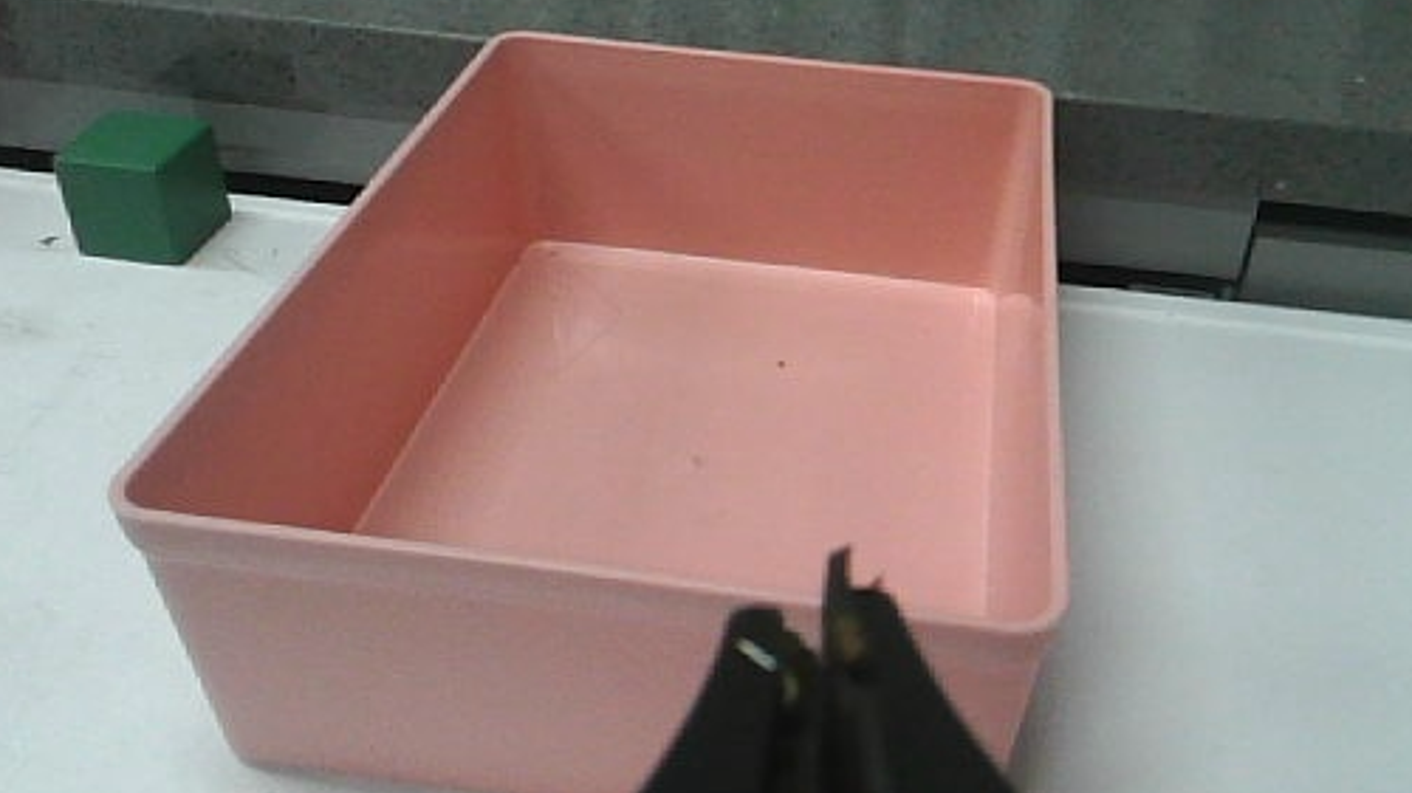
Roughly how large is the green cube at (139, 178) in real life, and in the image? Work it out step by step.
True size ≈ 7.2 cm
Opposite edges: (124, 110), (159, 261)
Size in the image = sqrt((159 - 124)^2 + (261 - 110)^2) = 155 px
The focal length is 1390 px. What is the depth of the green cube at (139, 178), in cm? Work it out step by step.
Depth = focal length * true size / size in the image = 1390 * 7.2 / 155 = 64.6 cm
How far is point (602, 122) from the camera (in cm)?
60.9
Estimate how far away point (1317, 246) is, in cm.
62.6
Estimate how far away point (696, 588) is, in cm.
32.9
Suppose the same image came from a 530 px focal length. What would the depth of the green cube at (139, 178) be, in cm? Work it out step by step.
Depth = focal length * true size / size in the image = 530 * 7.2 / 155 = 24.6 cm
